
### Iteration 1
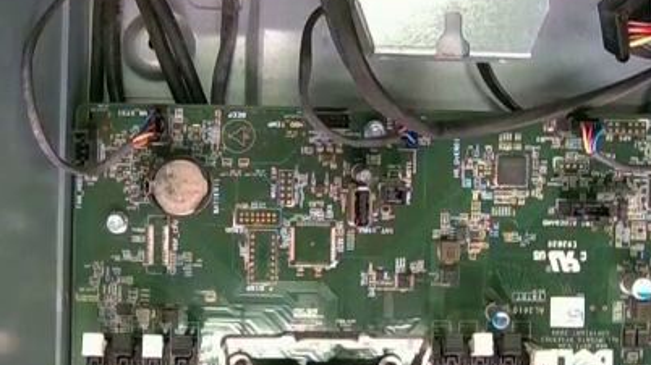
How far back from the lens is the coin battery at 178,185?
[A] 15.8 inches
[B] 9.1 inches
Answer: [B]

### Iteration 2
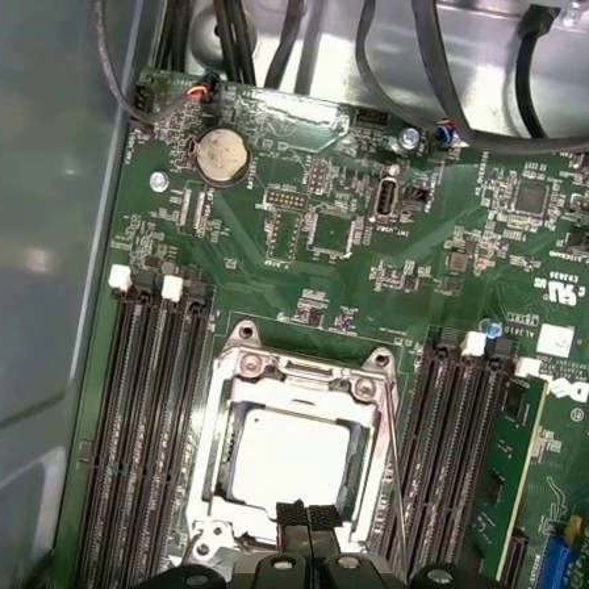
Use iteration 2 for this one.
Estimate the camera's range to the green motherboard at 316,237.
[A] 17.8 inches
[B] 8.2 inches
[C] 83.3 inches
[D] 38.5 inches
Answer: [B]
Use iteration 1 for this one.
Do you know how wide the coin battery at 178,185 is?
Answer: 0.8 inches
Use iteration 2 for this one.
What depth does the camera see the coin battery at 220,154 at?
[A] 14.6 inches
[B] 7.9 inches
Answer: [B]
